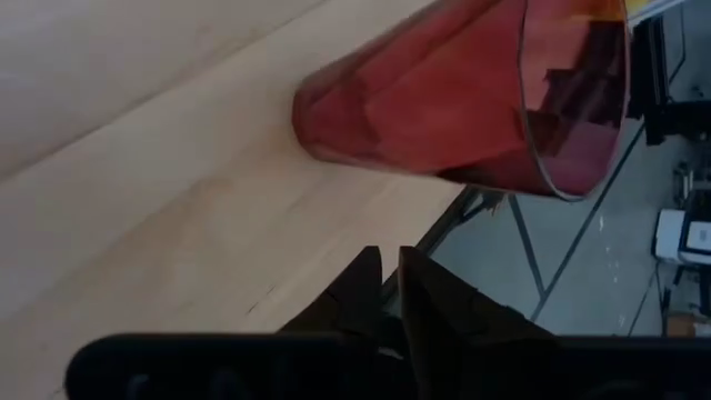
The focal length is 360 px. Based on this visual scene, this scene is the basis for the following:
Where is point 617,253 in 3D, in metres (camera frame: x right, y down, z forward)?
(1.902, 0.370, 2.616)

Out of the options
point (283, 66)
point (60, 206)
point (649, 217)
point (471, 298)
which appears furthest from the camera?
point (649, 217)

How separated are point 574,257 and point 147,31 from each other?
252.0 cm

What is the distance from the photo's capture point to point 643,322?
3189 mm

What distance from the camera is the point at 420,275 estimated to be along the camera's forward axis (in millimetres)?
83

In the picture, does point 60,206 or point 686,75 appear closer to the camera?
point 60,206

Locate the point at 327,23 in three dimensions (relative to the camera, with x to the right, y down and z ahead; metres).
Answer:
(-0.020, -0.114, 0.227)

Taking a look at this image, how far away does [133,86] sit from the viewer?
0.17 m

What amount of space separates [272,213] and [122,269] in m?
0.08

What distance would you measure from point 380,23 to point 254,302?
20.7cm

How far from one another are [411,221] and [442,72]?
0.612 ft

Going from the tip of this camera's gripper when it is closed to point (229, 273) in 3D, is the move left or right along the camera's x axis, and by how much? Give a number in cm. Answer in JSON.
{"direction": "left", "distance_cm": 8.5}

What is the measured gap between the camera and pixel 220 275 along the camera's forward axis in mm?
205

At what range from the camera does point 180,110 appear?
0.18 meters

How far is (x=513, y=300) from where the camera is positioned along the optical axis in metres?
1.82

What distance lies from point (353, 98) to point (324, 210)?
3.79 inches

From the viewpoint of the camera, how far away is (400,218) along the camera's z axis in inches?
11.40

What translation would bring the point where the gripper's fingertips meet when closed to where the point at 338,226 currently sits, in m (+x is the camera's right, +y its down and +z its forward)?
(-0.024, -0.003, 0.143)

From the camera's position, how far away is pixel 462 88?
0.12m

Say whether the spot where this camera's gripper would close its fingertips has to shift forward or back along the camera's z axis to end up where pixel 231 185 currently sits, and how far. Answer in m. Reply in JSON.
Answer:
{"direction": "forward", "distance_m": 0.092}

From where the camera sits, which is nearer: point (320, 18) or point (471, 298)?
point (471, 298)

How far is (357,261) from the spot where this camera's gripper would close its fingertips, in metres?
0.02

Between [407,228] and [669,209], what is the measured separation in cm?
388.2

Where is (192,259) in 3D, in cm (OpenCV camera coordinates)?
(-9.0, 3.0, 19.4)

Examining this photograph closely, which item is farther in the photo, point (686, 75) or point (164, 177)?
point (686, 75)

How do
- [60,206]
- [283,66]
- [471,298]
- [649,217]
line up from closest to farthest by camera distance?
1. [471,298]
2. [60,206]
3. [283,66]
4. [649,217]

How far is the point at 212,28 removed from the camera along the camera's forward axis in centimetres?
18.5
